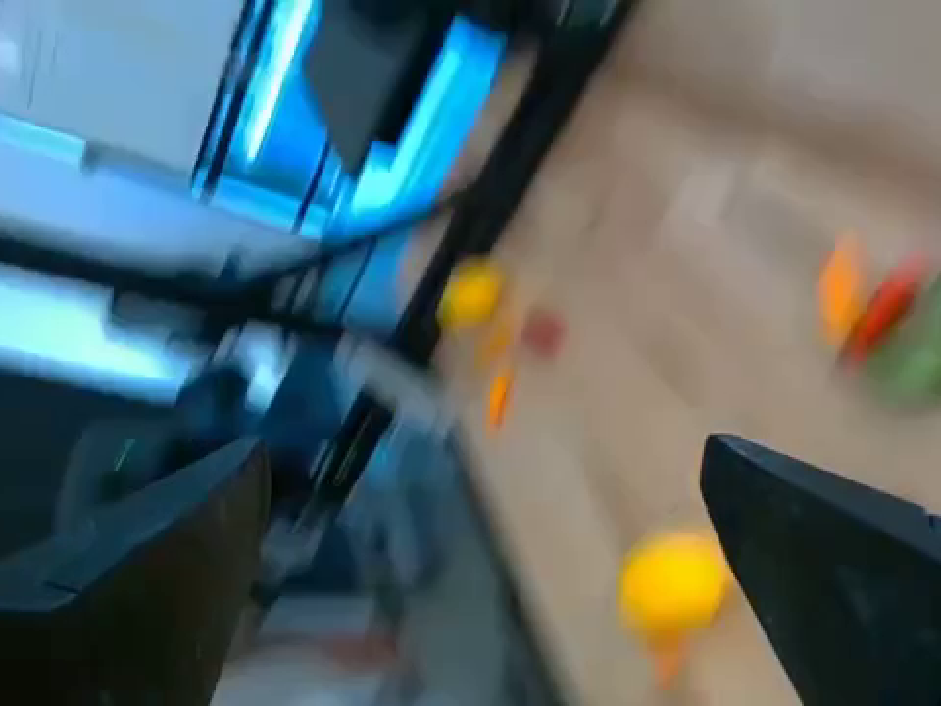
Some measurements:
How wide must the gripper open to fit around the yellow fruit @ x=673, y=581?
[A] 0.03 meters
[B] 0.06 meters
[B] 0.06 meters
depth from camera for the yellow fruit @ x=673, y=581
[A] 0.14 meters
[B] 0.36 meters
[C] 0.22 meters
[D] 0.08 meters
[B] 0.36 meters
